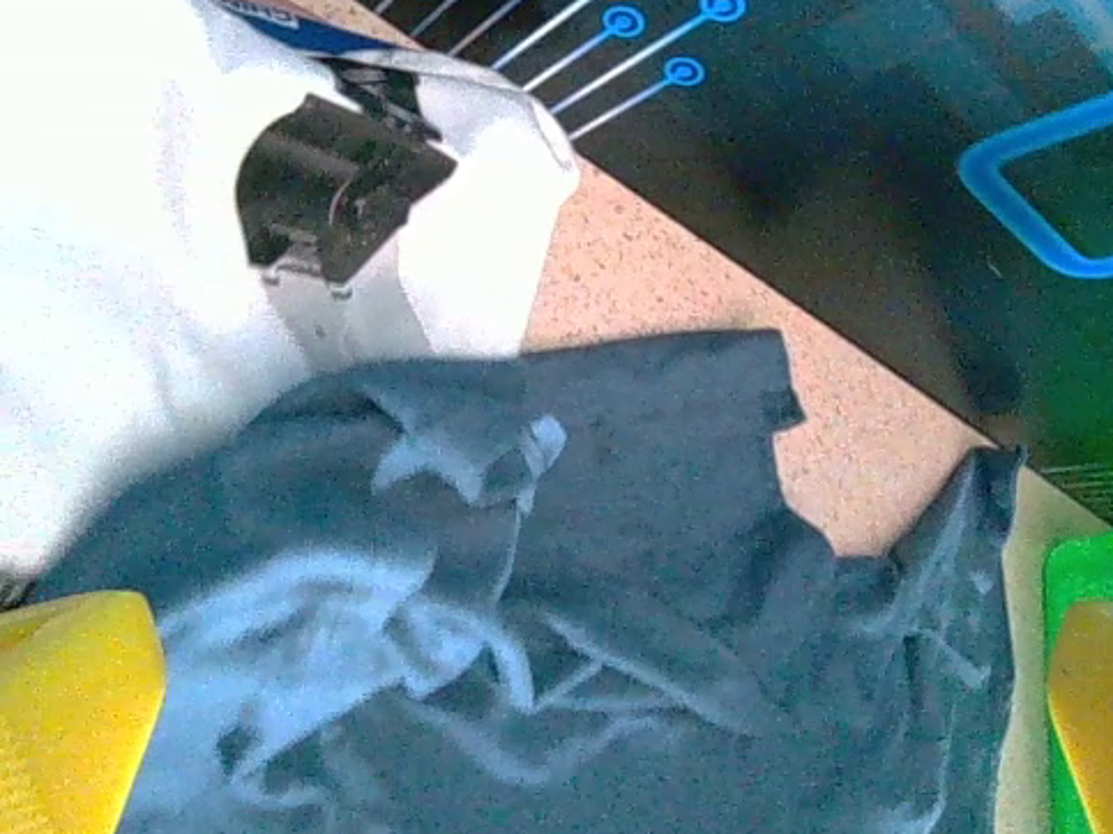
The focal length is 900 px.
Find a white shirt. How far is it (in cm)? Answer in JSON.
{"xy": [61, 270], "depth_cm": 21.0}
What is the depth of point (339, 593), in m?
0.237
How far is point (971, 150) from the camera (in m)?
0.398
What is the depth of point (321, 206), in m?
0.258
